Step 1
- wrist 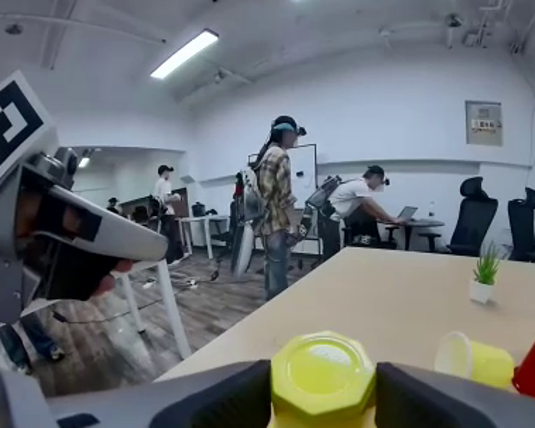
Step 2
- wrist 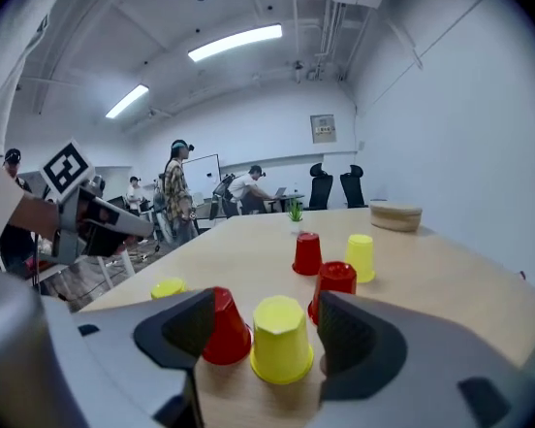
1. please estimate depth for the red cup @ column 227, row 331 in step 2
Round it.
12cm
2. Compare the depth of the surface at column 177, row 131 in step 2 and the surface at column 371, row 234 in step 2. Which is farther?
The surface at column 177, row 131 in step 2
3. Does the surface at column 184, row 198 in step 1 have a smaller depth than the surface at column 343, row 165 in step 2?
No
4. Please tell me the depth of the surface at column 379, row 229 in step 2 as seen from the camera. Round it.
48cm
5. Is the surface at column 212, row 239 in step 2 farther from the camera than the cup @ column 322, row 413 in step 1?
Yes
